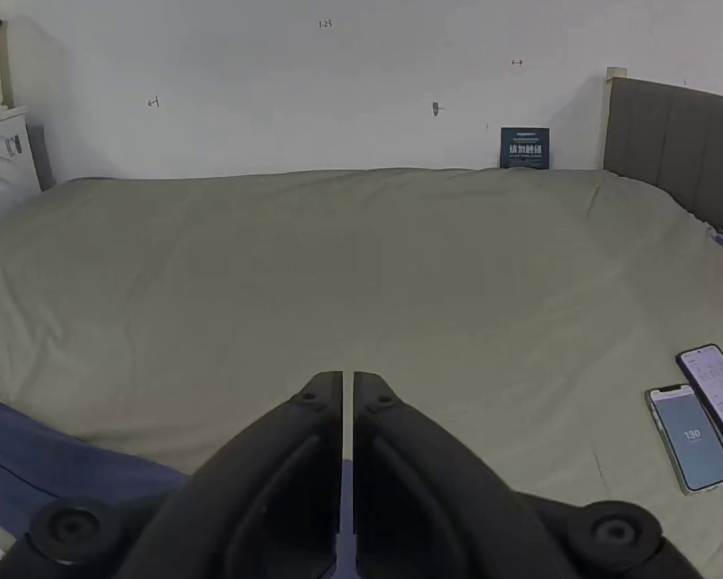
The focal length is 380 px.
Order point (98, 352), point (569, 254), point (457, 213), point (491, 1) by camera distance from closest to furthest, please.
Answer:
point (98, 352) < point (569, 254) < point (457, 213) < point (491, 1)

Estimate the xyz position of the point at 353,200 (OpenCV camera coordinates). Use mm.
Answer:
(-19, -213, 898)

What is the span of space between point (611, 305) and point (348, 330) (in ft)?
1.254

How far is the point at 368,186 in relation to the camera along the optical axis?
979 mm

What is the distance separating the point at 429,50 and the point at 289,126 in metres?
0.510

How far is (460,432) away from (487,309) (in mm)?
205

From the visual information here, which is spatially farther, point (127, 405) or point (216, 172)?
point (216, 172)

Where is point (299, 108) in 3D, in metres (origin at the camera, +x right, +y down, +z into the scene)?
(-0.198, -0.567, 1.100)

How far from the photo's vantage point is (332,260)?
650 mm

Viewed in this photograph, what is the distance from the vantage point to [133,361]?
0.436m

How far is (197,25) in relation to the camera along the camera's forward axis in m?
0.951

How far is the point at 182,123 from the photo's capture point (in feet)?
3.716

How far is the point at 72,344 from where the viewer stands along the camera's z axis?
44.9cm

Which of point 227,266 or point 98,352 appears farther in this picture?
point 227,266

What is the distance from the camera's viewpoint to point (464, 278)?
587 mm

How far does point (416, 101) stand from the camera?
107.5 cm

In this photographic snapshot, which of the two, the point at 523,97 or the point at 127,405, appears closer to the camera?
the point at 127,405

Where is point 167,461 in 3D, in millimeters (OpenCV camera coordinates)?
(-185, 177, 325)

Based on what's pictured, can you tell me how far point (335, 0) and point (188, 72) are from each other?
549 millimetres

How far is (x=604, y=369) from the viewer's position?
405mm

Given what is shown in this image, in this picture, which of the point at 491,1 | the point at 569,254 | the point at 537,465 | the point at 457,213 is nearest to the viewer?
the point at 537,465

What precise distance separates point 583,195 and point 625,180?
8.18 inches

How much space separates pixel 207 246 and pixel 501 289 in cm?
53.8
